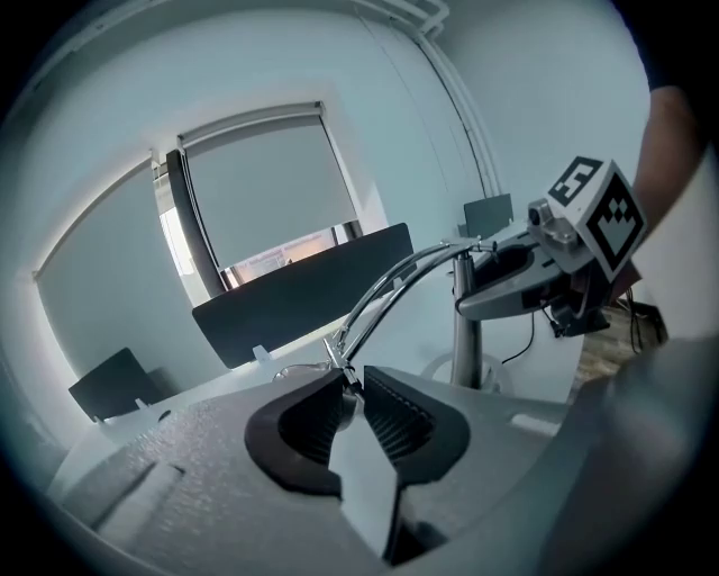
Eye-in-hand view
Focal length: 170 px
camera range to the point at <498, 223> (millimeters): 947
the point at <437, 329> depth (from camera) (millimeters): 398
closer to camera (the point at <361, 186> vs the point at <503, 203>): point at <361, 186>
